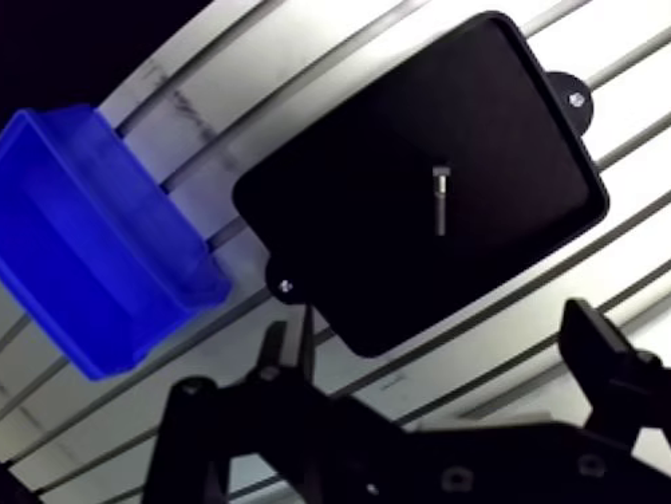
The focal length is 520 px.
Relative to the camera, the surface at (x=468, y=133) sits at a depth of 30 cm.
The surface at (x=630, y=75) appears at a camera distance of 28 cm.
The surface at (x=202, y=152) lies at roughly 33 cm from the camera.
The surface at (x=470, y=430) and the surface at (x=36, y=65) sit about 143 cm from each other.
